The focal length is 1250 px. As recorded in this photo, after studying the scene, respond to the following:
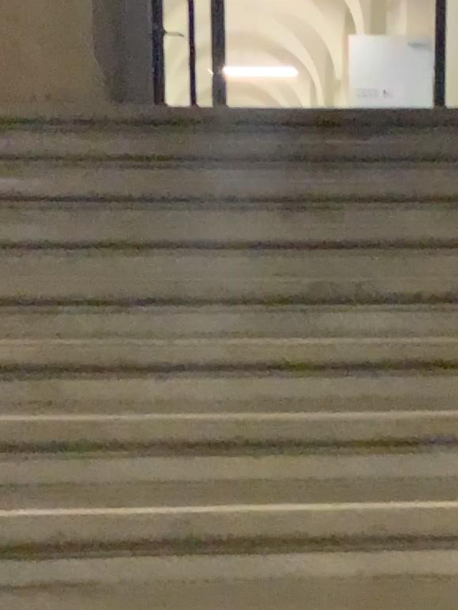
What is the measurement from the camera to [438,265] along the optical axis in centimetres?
361

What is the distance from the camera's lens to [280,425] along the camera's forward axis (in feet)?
9.69

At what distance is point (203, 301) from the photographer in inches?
137

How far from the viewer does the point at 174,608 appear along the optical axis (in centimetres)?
242

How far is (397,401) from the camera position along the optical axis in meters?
3.03

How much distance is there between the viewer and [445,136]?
463cm

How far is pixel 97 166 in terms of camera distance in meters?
4.34

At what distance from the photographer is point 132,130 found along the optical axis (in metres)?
4.74
